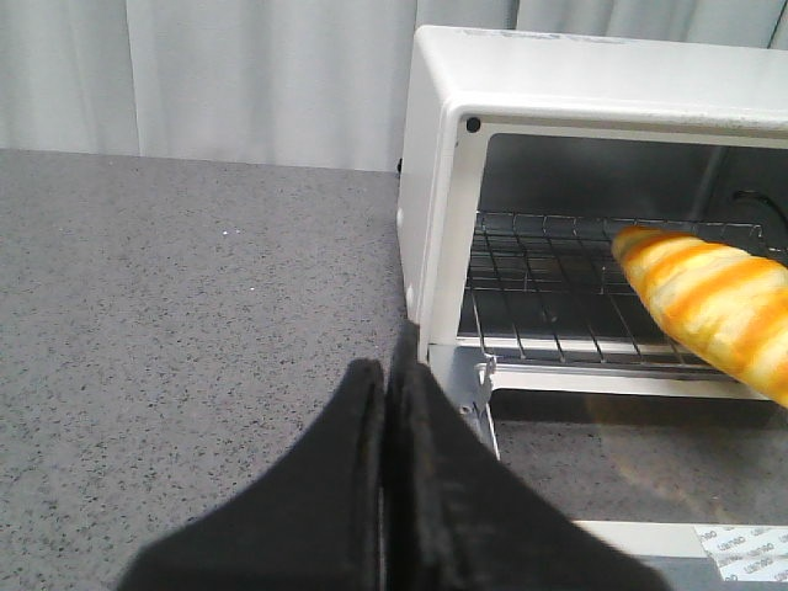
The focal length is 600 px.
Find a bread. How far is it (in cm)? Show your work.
Position in the image: (715, 296)
Endpoints: (687, 346), (741, 250)
Apparent size = √((741 - 687)² + (346 - 250)²) = 110 px
Physical size ≈ 6.6 cm
Distance from the camera = focal length · physical size / apparent size = 600 · 6.6 / 110 = 36.0 cm
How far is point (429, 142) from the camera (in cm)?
35.7
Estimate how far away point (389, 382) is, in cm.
12.4
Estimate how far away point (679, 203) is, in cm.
54.0
